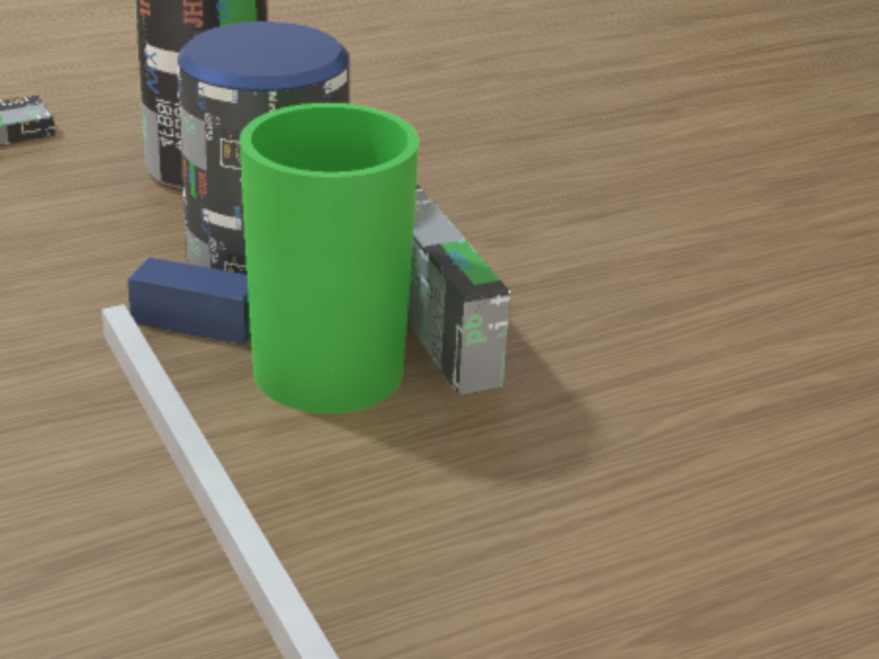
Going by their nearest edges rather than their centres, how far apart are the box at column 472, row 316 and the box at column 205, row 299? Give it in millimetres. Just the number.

60

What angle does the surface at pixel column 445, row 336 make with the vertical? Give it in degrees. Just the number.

0

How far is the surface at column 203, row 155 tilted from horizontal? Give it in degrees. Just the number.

90

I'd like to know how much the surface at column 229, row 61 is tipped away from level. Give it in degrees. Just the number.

0

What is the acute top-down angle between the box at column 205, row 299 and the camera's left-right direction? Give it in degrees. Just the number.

15

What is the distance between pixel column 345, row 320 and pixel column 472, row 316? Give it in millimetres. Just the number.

52

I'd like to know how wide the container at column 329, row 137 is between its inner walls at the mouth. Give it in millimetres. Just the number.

59

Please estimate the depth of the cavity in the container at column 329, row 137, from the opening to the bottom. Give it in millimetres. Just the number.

97

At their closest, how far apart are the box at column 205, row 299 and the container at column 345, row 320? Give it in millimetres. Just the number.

8

